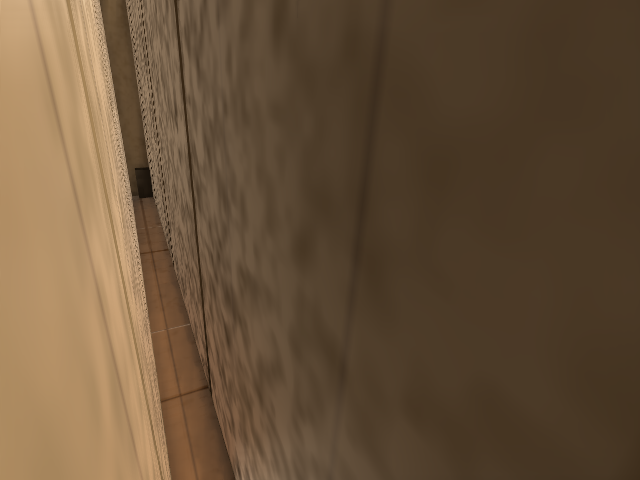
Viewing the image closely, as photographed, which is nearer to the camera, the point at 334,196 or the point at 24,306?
the point at 24,306

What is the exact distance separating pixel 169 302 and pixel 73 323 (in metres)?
1.650

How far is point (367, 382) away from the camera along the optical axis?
0.258 metres

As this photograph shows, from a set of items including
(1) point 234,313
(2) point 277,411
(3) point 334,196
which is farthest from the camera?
(1) point 234,313

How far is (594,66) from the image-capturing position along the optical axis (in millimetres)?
109

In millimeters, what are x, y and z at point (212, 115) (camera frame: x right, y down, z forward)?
(-170, -197, 577)

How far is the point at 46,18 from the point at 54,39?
0.047ft

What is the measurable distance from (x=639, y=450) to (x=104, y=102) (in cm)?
72.9

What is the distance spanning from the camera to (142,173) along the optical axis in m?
2.738

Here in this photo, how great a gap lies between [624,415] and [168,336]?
152.0 cm

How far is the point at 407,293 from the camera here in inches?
8.01

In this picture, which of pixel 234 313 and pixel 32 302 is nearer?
pixel 32 302

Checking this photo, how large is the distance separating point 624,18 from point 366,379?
9.09 inches

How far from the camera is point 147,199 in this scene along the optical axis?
9.156ft

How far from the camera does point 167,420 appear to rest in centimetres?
109.9

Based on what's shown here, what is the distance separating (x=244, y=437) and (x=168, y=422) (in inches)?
19.05

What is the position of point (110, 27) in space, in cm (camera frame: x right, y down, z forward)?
(-135.8, -137.7, 236.5)

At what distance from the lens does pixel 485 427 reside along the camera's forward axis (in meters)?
0.167

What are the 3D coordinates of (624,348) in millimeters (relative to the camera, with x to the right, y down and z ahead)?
(94, 33, 112)

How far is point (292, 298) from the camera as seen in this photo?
371 mm

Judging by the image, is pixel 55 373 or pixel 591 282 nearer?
pixel 55 373

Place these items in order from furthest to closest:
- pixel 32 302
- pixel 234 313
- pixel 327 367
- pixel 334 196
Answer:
1. pixel 234 313
2. pixel 327 367
3. pixel 334 196
4. pixel 32 302

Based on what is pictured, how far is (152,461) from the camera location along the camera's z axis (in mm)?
365
